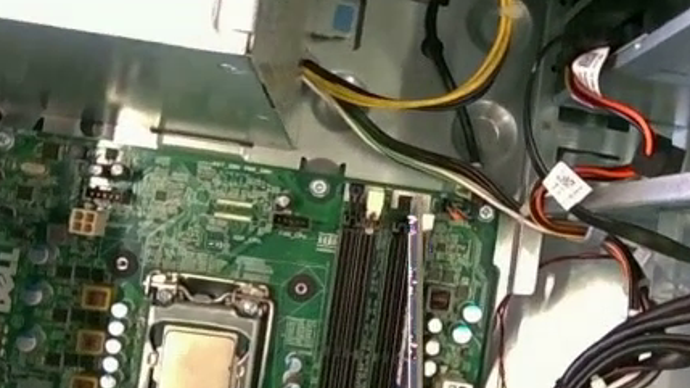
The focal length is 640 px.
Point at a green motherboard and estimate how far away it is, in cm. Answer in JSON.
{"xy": [129, 306], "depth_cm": 26.2}
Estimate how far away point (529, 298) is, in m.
0.29
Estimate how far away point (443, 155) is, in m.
0.28
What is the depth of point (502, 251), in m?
0.28
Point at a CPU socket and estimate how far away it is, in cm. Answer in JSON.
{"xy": [208, 337], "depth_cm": 26.1}
